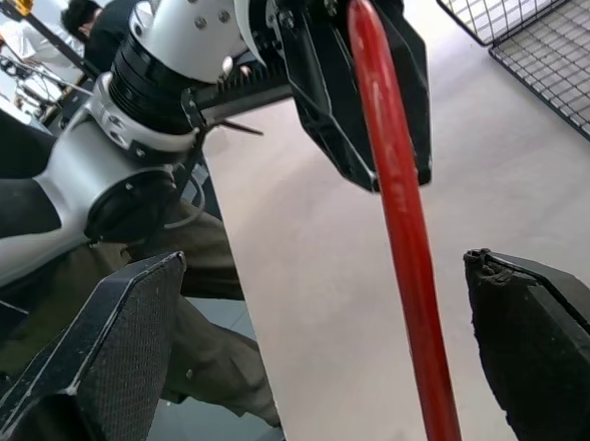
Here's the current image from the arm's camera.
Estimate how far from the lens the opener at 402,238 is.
Approx. 0.074 m
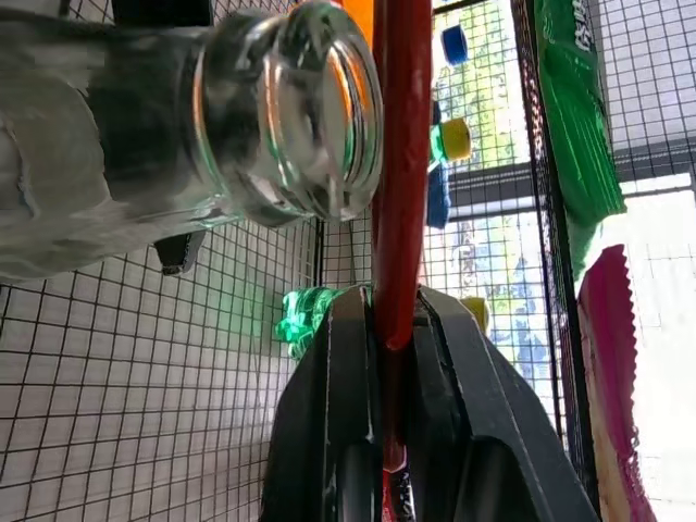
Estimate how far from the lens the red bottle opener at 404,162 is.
Approx. 0.059 m
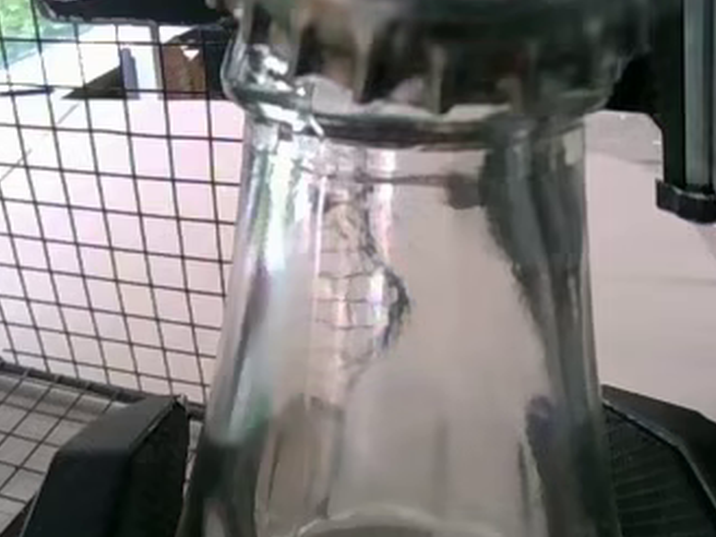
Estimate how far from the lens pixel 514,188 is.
Approx. 0.071 m
